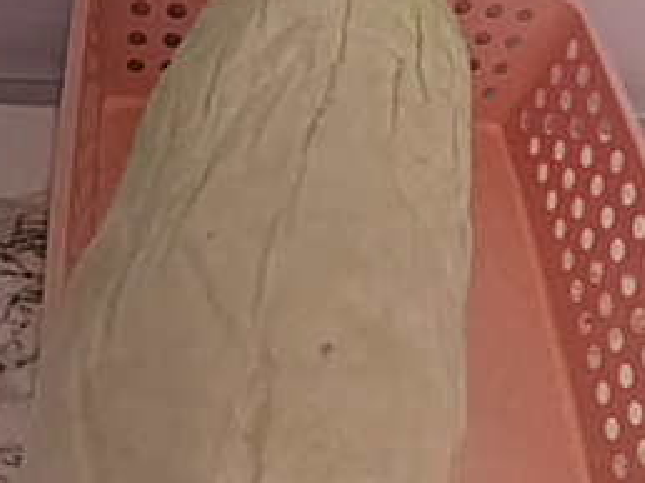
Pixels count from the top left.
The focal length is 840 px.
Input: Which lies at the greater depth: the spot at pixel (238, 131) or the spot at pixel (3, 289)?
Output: the spot at pixel (3, 289)
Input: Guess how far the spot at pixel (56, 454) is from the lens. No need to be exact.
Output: approx. 3 inches
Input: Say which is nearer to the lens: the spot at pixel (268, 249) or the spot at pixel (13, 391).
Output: the spot at pixel (268, 249)
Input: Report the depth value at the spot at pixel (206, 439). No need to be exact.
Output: approx. 3 inches
